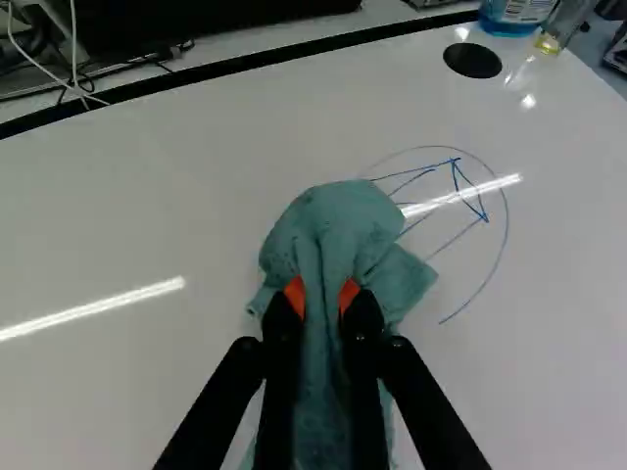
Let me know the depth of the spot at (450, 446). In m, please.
0.080 metres
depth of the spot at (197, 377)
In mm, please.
199 millimetres
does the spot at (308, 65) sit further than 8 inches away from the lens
Yes
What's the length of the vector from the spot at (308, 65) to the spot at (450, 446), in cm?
44.2 centimetres
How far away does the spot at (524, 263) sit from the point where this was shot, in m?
0.237 metres
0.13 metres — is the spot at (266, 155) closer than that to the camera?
No
